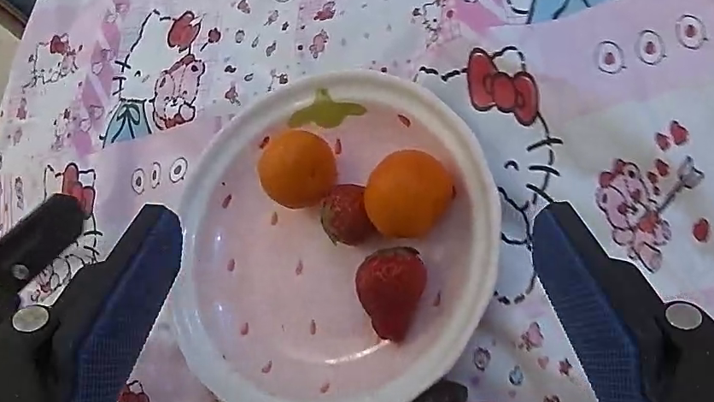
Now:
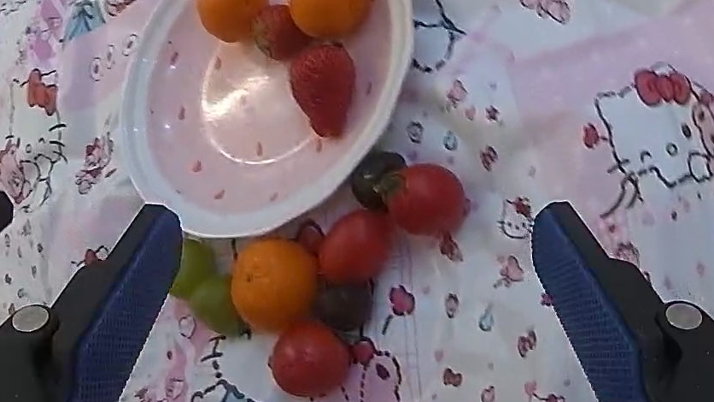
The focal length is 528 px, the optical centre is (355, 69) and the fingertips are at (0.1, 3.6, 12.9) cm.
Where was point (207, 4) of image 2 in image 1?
[269, 164]
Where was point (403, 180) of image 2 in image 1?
out of view
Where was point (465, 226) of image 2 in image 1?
out of view
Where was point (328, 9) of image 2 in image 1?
[408, 216]
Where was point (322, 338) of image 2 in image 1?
out of view
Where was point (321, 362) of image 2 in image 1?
out of view
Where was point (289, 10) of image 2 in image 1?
[362, 199]
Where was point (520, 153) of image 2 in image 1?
out of view
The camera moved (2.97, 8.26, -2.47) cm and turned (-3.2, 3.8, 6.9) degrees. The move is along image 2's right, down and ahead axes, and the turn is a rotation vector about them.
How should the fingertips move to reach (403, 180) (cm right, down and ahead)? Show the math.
In image 1: out of view, so can't triangulate
Depth by eye ≈ 21.0 cm
Right of the camera = (x - centre x) * depth / focal length = (403 - 355) * 21.0 / 528 = 1.9 cm
Down from the camera = (y - centre y) * depth / focal length = (180 - 69) * 21.0 / 528 = 4.4 cm
From the fingertips = (right, down, depth) - fingertips = (1.9, 4.4, 21.0) - (0.1, 3.6, 12.9) = (1.8, 0.8, 8.1) cm
If I closed now, would that point be between the fingertips? no
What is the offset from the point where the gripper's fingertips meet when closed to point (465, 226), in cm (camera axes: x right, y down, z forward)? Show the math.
In image 1: out of view, so can't triangulate
Depth by eye ≈ 21.3 cm
Right of the camera ≈ 4.6 cm
Down from the camera ≈ 6.6 cm
From the fingertips = (right, down, depth) - fingertips = (4.6, 6.6, 21.3) - (0.1, 3.6, 12.9) = (4.5, 3.0, 8.4) cm
If I closed now, would that point be between the fingertips? no
